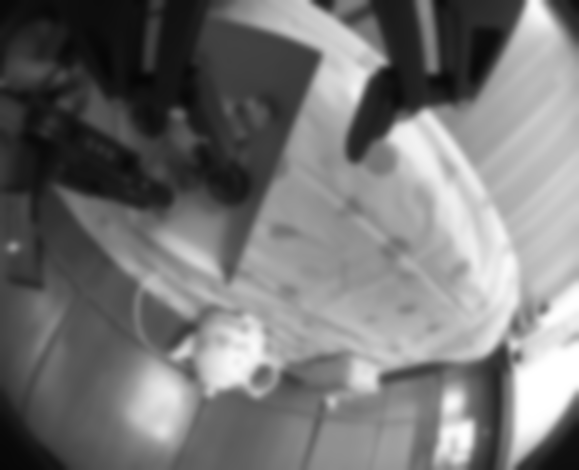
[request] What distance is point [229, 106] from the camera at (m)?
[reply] 0.166 m from the camera.
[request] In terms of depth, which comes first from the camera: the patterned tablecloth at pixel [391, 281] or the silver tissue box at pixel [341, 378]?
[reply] The patterned tablecloth.
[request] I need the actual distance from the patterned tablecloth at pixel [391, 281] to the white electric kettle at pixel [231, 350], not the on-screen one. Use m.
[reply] Best guess: 0.311 m.
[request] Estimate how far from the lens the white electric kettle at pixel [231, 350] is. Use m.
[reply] 0.356 m or so.
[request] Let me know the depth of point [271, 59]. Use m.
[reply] Maybe 0.134 m.
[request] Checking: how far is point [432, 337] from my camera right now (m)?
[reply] About 0.331 m.
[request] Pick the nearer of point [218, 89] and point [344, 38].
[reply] It's point [344, 38].
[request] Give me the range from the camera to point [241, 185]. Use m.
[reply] 0.190 m, roughly.
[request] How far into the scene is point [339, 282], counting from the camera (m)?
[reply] Roughly 0.277 m.
